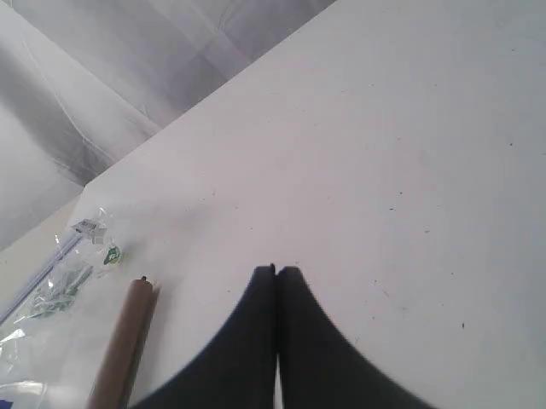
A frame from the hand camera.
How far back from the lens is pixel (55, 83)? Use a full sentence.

Pixel (55, 83) appears at a camera distance of 77.4 centimeters.

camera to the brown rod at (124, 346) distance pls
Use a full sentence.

Relative to the camera, the brown rod at (124, 346) sits at a depth of 35.9 centimeters.

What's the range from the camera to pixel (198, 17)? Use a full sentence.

The distance between the lens and pixel (198, 17) is 73.5 centimeters.

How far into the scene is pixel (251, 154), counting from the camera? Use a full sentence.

Pixel (251, 154) appears at a camera distance of 50.0 centimeters.

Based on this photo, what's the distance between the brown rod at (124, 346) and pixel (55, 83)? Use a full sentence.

The brown rod at (124, 346) and pixel (55, 83) are 59.0 centimeters apart.

